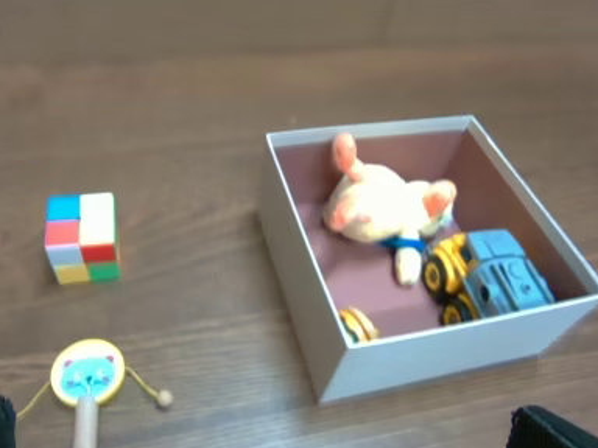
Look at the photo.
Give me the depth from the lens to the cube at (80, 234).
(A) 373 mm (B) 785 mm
A
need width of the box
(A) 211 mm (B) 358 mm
A
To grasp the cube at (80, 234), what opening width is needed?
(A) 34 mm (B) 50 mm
B
